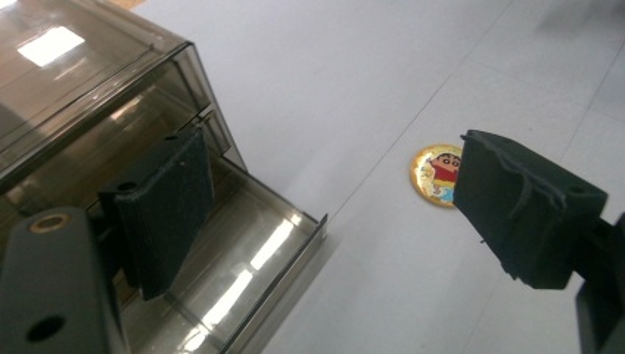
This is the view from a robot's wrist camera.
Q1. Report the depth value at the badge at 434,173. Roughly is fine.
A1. 20 cm

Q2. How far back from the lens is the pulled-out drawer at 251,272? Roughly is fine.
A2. 18 cm

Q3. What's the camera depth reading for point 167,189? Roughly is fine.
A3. 7 cm

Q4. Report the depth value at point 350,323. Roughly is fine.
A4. 16 cm

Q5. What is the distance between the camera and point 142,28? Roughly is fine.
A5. 13 cm

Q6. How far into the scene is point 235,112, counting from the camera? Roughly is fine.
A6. 24 cm

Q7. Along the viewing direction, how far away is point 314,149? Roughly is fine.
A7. 22 cm

